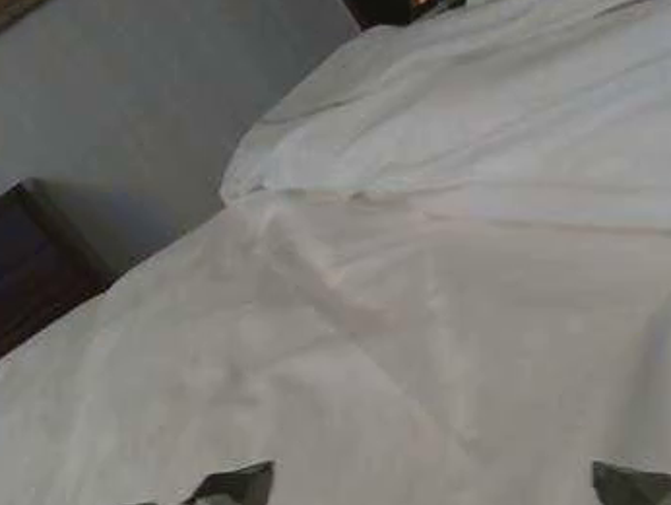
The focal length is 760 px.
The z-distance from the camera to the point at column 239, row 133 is 136.8 inches.
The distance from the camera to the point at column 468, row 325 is 19.0 inches.
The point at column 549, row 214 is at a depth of 20.8 inches.
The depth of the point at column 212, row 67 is 134.8 inches.
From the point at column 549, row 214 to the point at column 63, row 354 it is 33.0 inches.
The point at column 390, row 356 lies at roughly 20.1 inches from the camera.
